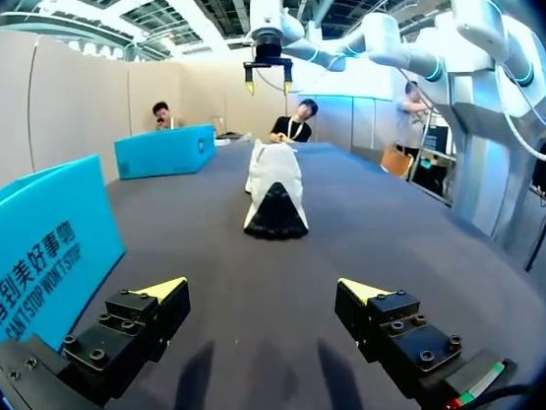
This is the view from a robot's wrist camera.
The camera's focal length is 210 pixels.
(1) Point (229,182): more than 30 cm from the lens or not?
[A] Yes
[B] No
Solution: A
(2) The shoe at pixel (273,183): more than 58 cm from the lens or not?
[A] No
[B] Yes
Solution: A
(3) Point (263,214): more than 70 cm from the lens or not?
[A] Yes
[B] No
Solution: B
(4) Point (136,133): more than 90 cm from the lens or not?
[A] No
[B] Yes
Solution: B
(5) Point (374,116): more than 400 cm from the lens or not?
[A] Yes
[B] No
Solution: B
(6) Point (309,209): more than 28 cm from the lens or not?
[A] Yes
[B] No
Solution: A
